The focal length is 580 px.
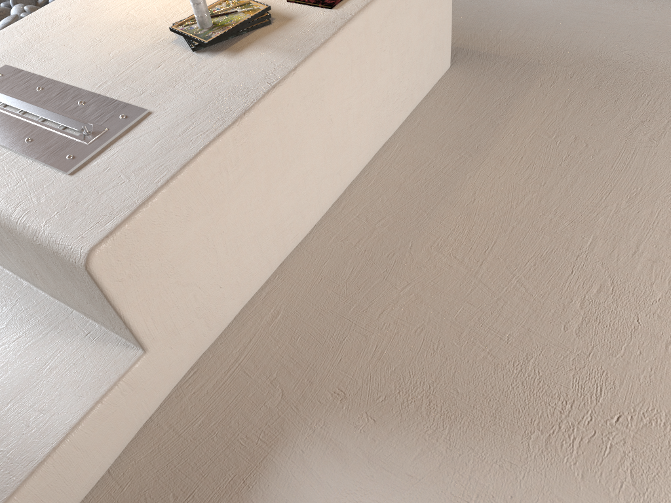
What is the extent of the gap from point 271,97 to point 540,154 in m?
1.08

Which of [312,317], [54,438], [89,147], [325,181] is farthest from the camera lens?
[325,181]

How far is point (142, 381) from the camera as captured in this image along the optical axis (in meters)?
1.58

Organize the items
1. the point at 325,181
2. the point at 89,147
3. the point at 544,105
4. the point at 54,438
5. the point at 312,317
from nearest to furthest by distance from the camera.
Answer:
the point at 54,438
the point at 89,147
the point at 312,317
the point at 325,181
the point at 544,105

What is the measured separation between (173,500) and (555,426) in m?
0.99

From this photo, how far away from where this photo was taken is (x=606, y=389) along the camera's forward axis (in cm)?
153

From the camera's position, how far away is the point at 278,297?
1.89 meters

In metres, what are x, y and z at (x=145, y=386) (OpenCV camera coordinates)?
(-0.52, 0.37, 1.60)

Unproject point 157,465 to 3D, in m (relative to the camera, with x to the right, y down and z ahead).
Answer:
(-0.48, 0.58, 1.56)

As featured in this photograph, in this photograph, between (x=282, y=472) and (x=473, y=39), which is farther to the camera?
(x=473, y=39)

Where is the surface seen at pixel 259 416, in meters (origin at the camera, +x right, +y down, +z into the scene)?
(-0.21, 0.46, 1.61)

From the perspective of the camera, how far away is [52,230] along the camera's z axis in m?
1.38

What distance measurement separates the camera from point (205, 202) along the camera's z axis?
5.12ft

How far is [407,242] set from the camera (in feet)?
6.46

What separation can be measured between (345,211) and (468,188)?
1.49 feet

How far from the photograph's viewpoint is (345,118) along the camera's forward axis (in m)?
2.01

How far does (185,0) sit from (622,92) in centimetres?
175

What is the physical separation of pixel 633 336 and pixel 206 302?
1214 mm

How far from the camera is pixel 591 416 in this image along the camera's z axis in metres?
1.48

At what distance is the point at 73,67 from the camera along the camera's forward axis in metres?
1.91

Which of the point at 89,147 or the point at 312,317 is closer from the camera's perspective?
the point at 89,147

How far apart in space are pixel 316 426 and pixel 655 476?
831mm

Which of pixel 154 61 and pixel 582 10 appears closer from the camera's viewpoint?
pixel 154 61
